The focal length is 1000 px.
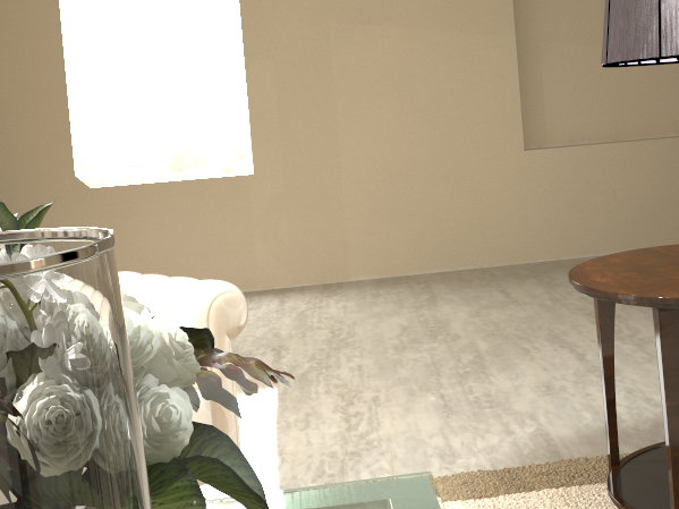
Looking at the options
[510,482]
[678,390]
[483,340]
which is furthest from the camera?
[483,340]

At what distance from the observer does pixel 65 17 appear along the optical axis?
5227 mm

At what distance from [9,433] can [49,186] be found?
4.87 m

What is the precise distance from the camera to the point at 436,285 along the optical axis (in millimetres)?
5005

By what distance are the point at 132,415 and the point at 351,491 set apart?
610 centimetres

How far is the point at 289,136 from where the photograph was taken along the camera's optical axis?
525 cm

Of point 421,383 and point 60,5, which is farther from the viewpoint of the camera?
point 60,5

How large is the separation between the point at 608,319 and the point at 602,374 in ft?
0.42

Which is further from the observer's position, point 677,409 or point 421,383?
point 421,383

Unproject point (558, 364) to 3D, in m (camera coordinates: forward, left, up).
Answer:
(3.33, -0.72, -0.36)

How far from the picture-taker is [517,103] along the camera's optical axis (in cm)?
528

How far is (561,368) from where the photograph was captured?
3270 mm

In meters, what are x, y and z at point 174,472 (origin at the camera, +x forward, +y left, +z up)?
(1.11, 0.17, -0.23)

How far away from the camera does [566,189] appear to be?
17.6ft

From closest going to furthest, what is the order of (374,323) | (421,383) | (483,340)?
(421,383)
(483,340)
(374,323)

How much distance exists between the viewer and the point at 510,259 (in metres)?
5.39

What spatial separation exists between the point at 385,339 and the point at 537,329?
0.59 m

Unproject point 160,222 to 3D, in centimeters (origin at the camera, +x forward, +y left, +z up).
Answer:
(529, 91, 17)

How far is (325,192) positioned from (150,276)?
3009 millimetres

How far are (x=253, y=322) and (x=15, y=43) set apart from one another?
1943mm

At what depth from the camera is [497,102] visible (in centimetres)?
527

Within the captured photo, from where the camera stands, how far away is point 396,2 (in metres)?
5.18

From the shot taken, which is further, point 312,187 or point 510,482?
point 312,187
